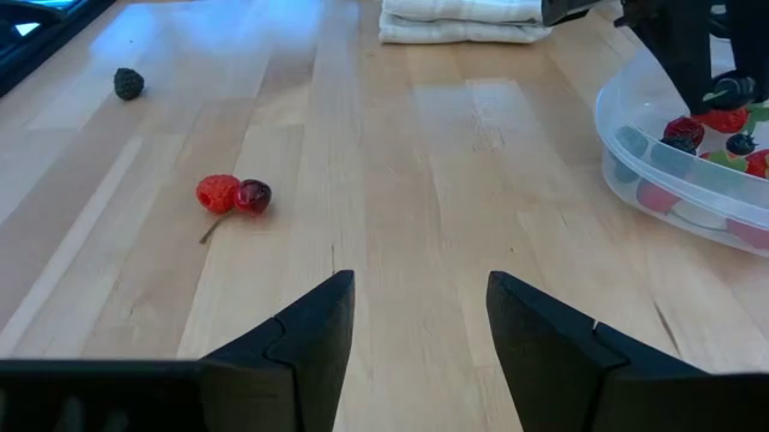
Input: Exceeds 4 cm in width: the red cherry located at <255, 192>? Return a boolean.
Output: false
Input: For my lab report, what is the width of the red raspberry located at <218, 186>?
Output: Best guess: 2.3 cm.
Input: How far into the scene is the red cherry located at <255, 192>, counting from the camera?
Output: The camera is 23.6 cm from the red cherry located at <255, 192>.
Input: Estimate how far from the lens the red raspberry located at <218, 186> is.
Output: Estimated at 23.9 cm.
